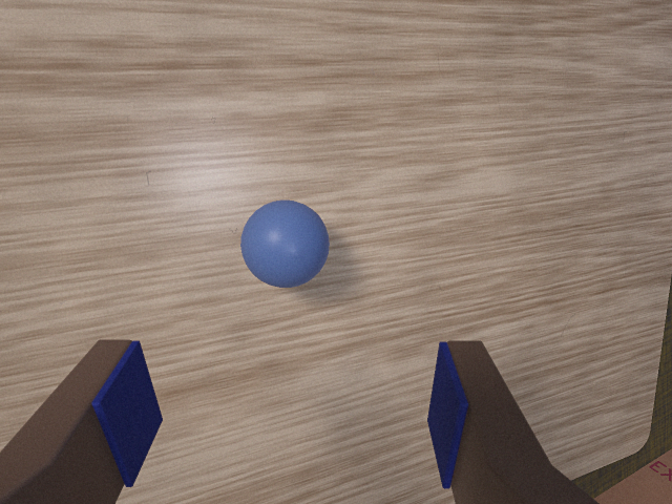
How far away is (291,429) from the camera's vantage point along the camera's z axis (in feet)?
0.698

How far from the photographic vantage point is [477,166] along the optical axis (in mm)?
217

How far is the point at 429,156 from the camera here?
20.6 cm

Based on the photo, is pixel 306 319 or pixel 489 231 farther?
pixel 489 231

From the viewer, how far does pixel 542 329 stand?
259 mm

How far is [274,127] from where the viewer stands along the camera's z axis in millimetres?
178

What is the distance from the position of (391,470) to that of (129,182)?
21.0cm

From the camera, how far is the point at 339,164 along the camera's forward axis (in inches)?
7.53

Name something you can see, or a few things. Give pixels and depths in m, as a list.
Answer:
- ball (285,244): 0.153 m

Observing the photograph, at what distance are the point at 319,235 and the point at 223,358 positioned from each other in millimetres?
80

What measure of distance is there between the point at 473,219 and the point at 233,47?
145mm

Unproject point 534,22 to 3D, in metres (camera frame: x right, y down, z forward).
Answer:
(0.102, -0.118, 0.210)

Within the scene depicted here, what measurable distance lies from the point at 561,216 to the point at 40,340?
0.272m

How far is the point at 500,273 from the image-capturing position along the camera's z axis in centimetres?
23.8

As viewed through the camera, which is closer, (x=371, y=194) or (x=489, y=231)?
(x=371, y=194)

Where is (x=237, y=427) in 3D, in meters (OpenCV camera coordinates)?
(-0.049, 0.087, 0.202)

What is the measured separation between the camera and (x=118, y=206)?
0.538 ft
